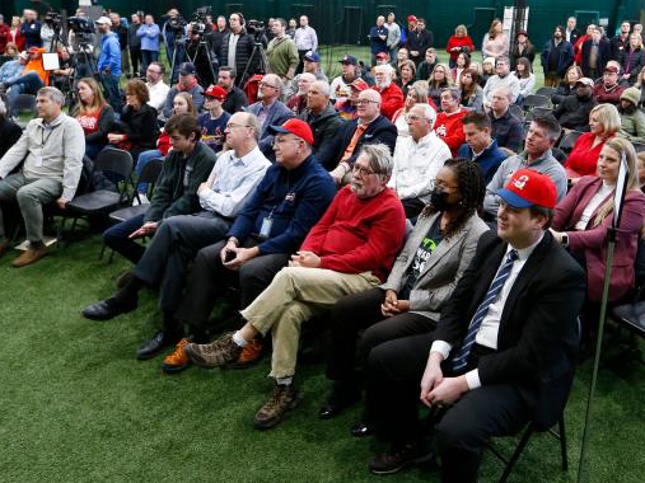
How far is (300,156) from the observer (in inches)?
143

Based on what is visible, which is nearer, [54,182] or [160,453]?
[160,453]

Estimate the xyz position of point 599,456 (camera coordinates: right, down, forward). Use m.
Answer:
(1.29, 1.00, 2.81)

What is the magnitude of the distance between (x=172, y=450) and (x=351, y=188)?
158cm

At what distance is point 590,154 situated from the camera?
4.54 m

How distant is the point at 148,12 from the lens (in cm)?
2229

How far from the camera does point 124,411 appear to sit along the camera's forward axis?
3235 mm

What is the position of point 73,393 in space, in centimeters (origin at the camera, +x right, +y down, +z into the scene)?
(-132, 81, 338)

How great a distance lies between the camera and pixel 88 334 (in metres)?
3.95

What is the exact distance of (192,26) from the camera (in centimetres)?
1146

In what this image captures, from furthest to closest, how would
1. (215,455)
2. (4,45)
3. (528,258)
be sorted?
1. (4,45)
2. (215,455)
3. (528,258)

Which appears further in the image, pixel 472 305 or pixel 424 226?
pixel 424 226

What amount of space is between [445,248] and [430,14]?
2103 cm

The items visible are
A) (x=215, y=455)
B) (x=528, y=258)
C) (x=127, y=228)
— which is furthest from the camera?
(x=127, y=228)

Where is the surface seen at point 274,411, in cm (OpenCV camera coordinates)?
(-23, 84, 309)

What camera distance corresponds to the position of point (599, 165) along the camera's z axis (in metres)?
3.47

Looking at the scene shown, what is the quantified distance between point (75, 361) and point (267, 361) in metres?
1.11

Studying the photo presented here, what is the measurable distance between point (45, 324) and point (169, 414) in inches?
54.2

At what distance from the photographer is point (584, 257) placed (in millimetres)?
3340

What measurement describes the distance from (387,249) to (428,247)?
28cm

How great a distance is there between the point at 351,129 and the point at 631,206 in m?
2.70

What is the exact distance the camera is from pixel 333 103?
7.66 metres
